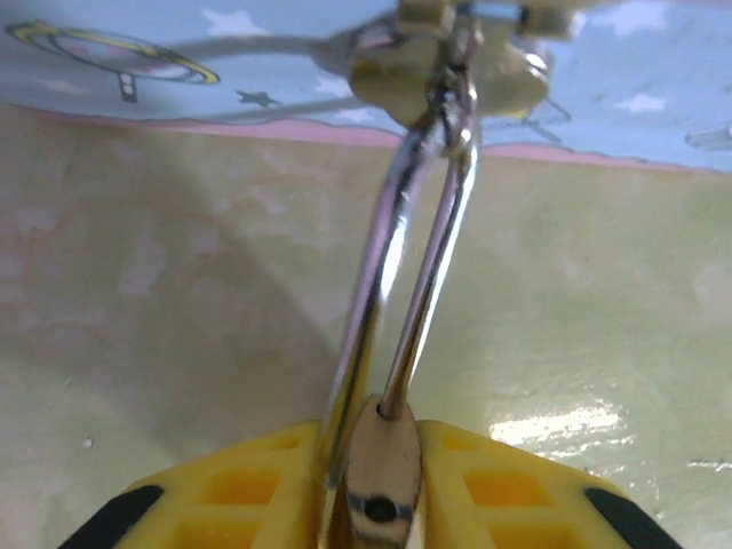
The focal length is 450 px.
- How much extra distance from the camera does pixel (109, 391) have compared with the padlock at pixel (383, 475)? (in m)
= 0.024
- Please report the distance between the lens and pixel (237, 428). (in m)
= 0.096
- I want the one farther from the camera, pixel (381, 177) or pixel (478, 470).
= pixel (381, 177)
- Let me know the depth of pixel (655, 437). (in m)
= 0.098
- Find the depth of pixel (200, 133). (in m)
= 0.093
